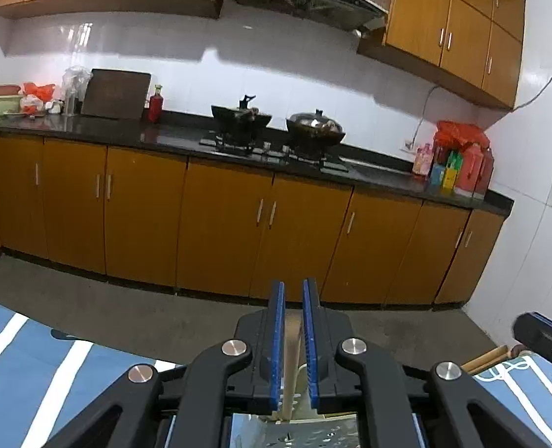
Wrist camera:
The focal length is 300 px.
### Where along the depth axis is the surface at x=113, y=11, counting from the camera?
134.2 cm

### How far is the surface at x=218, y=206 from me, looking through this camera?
133.4 cm

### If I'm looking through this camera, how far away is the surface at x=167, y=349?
114.9 cm

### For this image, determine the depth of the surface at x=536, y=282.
128.8 cm

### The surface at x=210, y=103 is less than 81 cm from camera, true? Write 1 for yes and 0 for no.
0

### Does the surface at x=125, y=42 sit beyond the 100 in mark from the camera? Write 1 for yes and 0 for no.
0

